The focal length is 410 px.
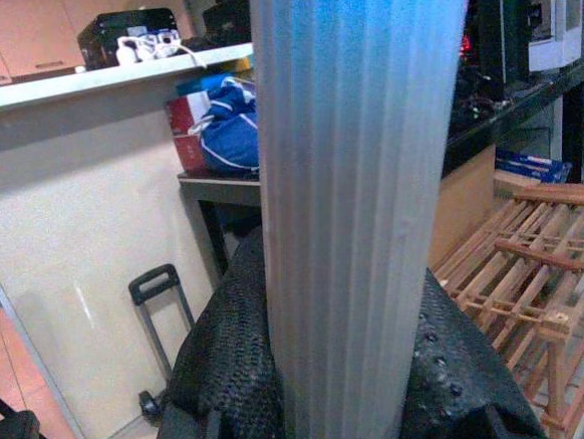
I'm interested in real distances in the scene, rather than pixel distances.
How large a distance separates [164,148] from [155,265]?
0.355 metres

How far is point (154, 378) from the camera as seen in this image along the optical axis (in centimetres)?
127.6

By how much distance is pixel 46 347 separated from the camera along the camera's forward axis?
106.7cm

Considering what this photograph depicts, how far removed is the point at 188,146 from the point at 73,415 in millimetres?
822

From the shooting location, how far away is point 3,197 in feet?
3.174

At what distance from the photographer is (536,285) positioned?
0.717 meters

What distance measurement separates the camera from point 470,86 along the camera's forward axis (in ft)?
3.465

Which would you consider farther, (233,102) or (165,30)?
(165,30)

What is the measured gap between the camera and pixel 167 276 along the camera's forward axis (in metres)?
1.238

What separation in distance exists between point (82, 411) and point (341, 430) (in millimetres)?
1337

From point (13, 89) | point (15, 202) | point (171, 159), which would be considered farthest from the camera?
point (171, 159)

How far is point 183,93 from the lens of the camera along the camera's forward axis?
1205 mm

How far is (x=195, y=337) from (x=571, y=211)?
3.625 ft

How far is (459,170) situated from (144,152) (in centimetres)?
85.0

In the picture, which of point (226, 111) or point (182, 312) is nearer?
point (226, 111)

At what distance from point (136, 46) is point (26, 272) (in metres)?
0.768

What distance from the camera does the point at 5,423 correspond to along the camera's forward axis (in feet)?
2.733

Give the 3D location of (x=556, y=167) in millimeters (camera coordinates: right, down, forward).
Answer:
(760, -150, 1178)

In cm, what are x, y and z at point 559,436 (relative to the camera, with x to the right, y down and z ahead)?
(43.7, 35.5, 67.4)

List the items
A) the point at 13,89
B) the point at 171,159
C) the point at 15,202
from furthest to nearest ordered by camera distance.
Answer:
the point at 171,159, the point at 15,202, the point at 13,89

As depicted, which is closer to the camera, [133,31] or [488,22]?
[488,22]

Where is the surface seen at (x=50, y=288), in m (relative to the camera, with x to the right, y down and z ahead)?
(-0.631, 0.181, 1.058)

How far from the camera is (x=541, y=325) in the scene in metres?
0.637
